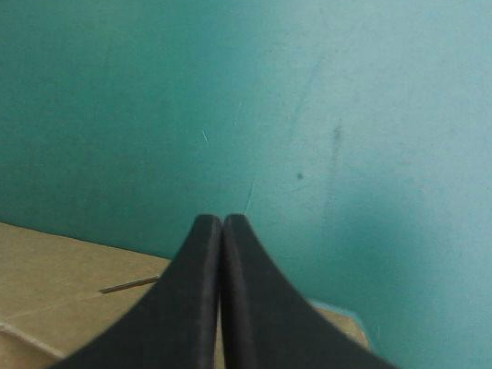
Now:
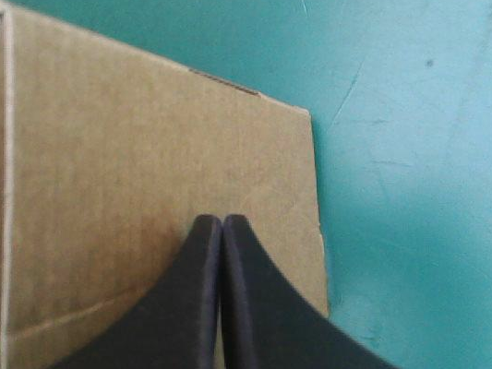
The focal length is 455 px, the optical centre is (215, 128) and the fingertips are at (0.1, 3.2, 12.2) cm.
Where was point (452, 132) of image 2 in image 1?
[323, 227]
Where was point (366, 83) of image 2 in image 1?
[258, 194]
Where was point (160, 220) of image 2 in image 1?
out of view
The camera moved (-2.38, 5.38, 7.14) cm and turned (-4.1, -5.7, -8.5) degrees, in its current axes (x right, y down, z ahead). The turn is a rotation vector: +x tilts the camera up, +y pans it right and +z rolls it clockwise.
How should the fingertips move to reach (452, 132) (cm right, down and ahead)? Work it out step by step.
In image 1: (323, 227)
Lens distortion: small
Corrected for the turn = (323, 227) rotated by (4.1, 5.7, 8.5) degrees = (356, 214)
Shift in x = 356 - 452 = -96 px
Pixels from centre = 356 - 215 = 141 px
Depth = (focal length * move right - pixels from centre * move ahead) / shift = (455 * (-2.38) - 141 * 7.14) / (-96) = (-1082.9 - 1006.74) / (-96) = -2089.64 / (-96) = 21.8 cm
Right of the camera ≈ 11.2 cm
Down from the camera ≈ 0.2 cm
Offset = (right, down, depth) - fingertips = (11.2, 0.2, 21.8) - (0.1, 3.2, 12.2) = (11.1, -3.0, 9.6) cm
If I closed now, would that point be between the fingertips? no
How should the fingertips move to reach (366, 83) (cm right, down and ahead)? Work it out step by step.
In image 1: (258, 194)
Lens distortion: small
Corrected for the turn = (258, 194) rotated by (4.1, 5.7, 8.5) degrees = (296, 171)
Shift in y = 171 - 83 = 88 px
Pixels from centre = 171 - 128 = 43 px
Depth = (focal length * move down - pixels from centre * move ahead) / shift = (455 * 5.38 - 43 * 7.14) / 88 = (2447.9 - 307.02) / 88 = 2140.88 / 88 = 24.3 cm
Right of the camera = (x - centre x) * depth / focal length = (366 - 215) * 24.3 / 455 = 8.1 cm
Down from the camera = (y - centre y) * depth / focal length = (83 - 128) * 24.3 / 455 = -2.4 cm
Offset = (right, down, depth) - fingertips = (8.1, -2.4, 24.3) - (0.1, 3.2, 12.2) = (8.0, -5.6, 12.1) cm
If I closed now, would that point be between the fingertips? no
